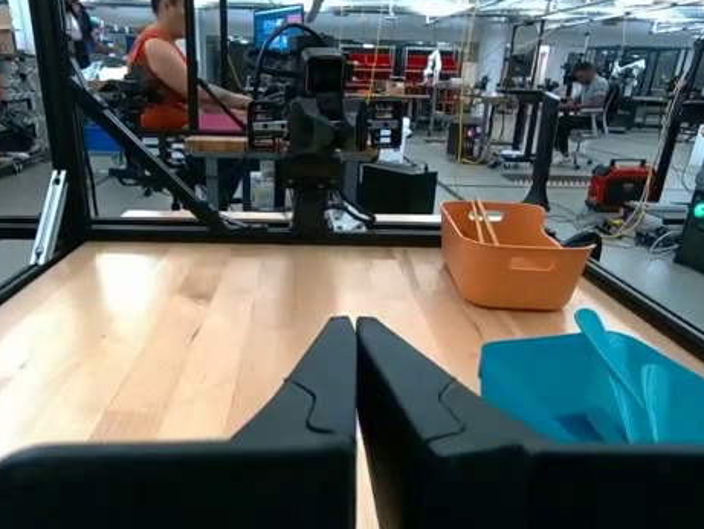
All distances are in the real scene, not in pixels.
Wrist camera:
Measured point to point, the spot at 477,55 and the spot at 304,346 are five hundred twenty-one centimetres apart.
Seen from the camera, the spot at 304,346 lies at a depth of forty-seven centimetres.
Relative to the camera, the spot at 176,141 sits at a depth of two hundred two centimetres.
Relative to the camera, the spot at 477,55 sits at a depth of five hundred five centimetres.
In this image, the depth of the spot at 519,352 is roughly thirty-seven centimetres.
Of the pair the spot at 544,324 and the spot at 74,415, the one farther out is the spot at 544,324.
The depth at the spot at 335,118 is fifty-eight centimetres.
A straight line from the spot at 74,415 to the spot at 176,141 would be one hundred eighty-six centimetres long.
